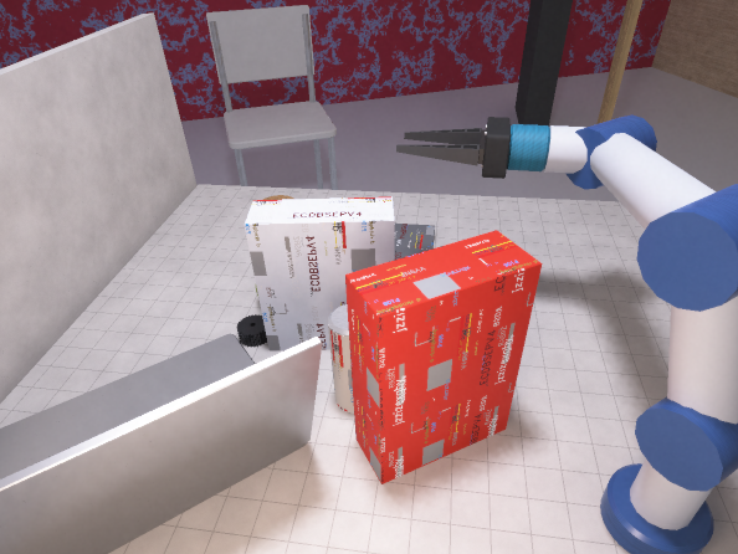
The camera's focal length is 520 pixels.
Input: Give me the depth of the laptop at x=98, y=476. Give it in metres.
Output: about 0.38 metres
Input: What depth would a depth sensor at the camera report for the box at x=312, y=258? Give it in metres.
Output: about 0.63 metres
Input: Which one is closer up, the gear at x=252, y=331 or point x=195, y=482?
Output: point x=195, y=482
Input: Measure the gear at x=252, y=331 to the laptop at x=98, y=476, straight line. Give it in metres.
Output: about 0.35 metres
